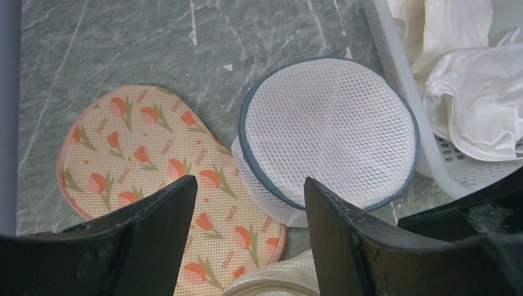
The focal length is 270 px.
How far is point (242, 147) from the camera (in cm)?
22.6
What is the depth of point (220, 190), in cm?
32.9
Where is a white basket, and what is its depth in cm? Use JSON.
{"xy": [462, 175], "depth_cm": 33.2}
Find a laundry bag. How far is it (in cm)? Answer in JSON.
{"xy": [327, 129], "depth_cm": 24.5}
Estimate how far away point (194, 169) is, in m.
0.330
